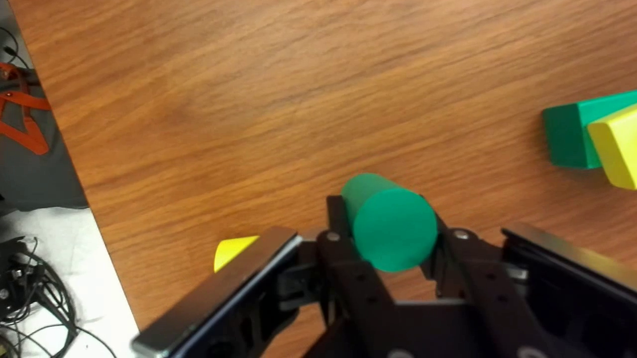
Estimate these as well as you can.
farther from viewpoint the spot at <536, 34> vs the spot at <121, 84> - the spot at <121, 84>
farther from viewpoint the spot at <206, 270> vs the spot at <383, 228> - the spot at <206, 270>
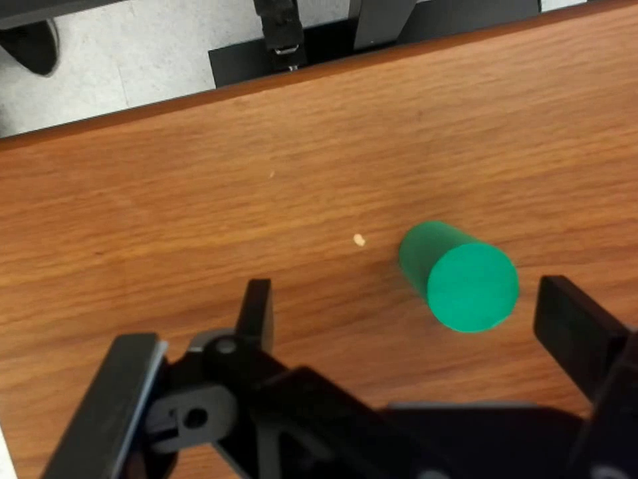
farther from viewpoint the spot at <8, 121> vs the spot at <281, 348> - the spot at <8, 121>
